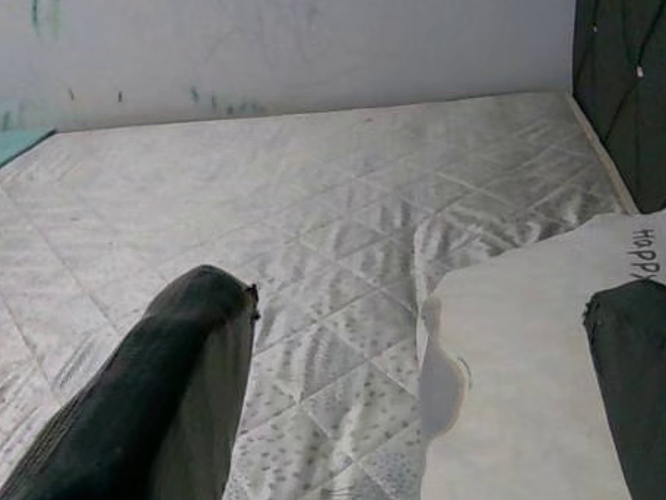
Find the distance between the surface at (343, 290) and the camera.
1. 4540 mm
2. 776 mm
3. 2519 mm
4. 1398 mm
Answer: 2.
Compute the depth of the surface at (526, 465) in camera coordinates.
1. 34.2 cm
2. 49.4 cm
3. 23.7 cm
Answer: 1.
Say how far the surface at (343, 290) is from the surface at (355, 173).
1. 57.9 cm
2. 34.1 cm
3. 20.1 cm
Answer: 2.
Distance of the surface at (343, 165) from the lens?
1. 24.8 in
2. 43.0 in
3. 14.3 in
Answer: 2.
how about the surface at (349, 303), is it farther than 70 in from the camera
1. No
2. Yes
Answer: 1.
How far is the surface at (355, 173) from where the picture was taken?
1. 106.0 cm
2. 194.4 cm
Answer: 1.
